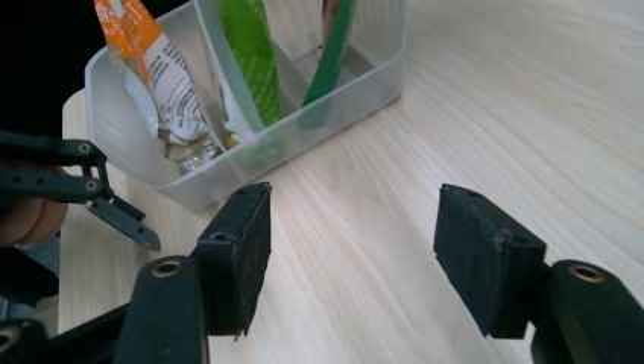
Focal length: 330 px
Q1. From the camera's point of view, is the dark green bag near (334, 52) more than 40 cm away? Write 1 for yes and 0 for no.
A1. 0

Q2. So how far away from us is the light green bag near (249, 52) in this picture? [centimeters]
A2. 22.7 cm

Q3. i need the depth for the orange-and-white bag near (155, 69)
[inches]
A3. 9.5 in

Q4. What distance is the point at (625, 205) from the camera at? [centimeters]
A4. 19.7 cm

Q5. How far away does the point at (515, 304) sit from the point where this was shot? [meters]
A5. 0.073 m

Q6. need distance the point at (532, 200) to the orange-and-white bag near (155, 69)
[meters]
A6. 0.278 m

